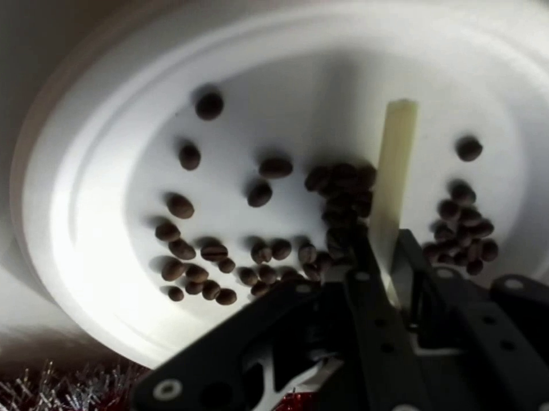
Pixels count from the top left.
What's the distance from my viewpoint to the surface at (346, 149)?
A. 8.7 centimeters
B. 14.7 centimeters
B. 14.7 centimeters
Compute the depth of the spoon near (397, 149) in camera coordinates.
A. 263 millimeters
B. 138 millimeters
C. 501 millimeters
B. 138 millimeters
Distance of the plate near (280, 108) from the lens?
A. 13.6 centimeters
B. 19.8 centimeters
A. 13.6 centimeters
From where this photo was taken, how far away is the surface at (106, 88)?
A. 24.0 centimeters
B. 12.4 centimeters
B. 12.4 centimeters
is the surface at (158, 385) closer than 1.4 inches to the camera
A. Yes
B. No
B. No
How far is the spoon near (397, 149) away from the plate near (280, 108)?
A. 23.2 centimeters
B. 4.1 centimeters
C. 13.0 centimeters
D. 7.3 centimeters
B. 4.1 centimeters
